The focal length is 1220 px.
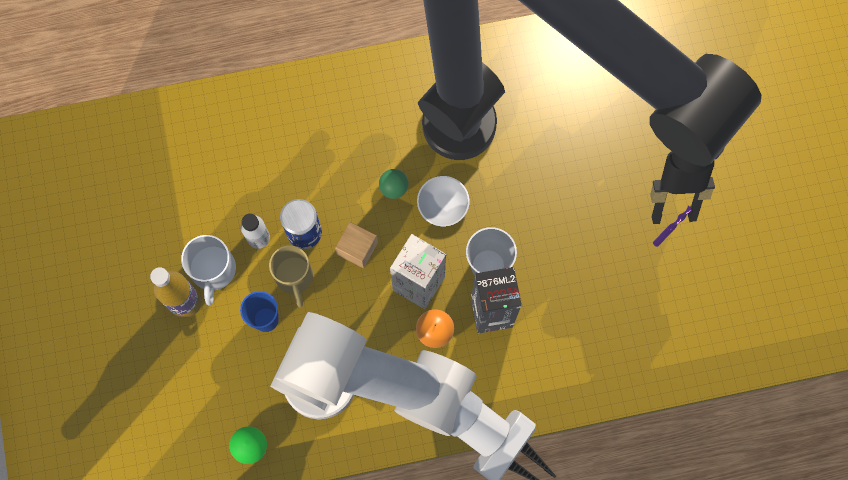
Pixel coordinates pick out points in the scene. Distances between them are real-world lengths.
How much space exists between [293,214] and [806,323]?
3.190 ft

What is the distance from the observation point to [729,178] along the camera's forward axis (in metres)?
2.350

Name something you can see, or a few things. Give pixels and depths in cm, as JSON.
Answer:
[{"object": "ball", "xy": [248, 445], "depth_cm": 216.2}, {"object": "box", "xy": [418, 271], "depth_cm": 211.0}]

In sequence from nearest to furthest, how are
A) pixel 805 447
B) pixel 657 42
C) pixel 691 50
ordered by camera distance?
pixel 657 42, pixel 691 50, pixel 805 447

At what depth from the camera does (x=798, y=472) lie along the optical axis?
295.4 centimetres

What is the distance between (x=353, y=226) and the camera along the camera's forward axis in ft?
7.444

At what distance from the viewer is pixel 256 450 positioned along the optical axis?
7.111 ft

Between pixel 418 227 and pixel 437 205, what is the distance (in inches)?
2.20

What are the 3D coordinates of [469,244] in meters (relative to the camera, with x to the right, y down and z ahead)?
(0.082, 0.008, 2.209)

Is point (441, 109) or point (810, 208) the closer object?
point (441, 109)

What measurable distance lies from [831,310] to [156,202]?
1290 mm

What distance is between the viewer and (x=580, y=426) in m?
2.235

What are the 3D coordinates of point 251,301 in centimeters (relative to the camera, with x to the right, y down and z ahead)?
(-31.3, 11.2, 222.1)

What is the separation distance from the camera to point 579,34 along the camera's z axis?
1665 millimetres

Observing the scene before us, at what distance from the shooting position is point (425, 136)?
7.716ft

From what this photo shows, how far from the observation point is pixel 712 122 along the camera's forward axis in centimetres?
169.7

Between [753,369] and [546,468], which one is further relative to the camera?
[753,369]

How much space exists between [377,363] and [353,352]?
7.0 cm
